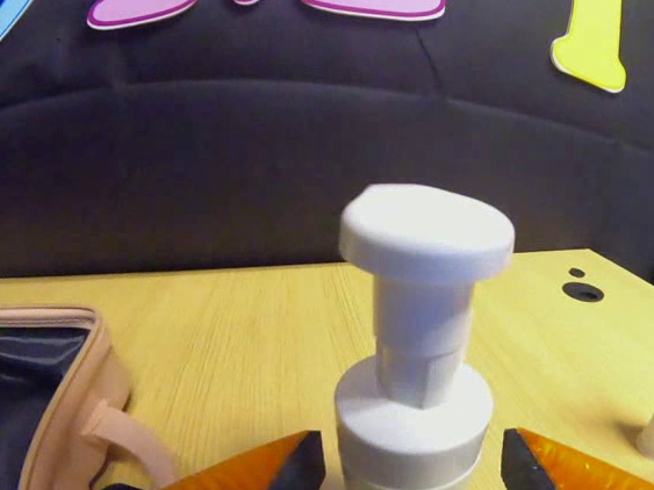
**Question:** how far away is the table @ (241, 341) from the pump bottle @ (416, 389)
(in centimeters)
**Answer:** 27.9 centimeters

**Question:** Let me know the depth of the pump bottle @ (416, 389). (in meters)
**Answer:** 0.083 meters

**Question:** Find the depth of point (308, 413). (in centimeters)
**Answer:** 24.8 centimeters

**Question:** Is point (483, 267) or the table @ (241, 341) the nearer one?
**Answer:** point (483, 267)

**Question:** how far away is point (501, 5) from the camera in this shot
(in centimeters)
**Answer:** 31.5 centimeters

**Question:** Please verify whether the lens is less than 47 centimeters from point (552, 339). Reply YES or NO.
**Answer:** YES

